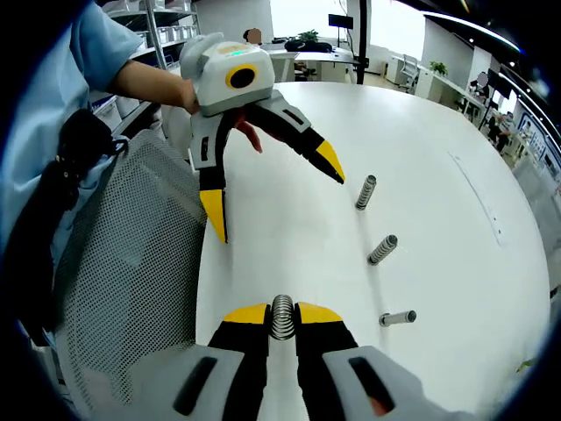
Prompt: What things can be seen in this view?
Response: Two grippers, metal coils, a white table, a mesh-backed chair, a person's arm, shelves and a plant

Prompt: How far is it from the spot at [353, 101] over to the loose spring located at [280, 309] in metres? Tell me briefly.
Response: About 0.596 meters.

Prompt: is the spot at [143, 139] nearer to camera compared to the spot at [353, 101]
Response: yes

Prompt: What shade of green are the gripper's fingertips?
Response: The fingertips aren't green; they're yellow.

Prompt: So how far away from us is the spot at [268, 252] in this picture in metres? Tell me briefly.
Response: Depth: 0.226 meters.

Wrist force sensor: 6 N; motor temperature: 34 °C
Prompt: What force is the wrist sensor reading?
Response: 6 N

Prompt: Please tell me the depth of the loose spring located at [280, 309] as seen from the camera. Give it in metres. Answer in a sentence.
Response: It's roughly 0.110 meters from the lens.

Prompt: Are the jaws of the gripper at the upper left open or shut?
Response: Open

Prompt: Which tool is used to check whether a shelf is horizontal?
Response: A spirit level

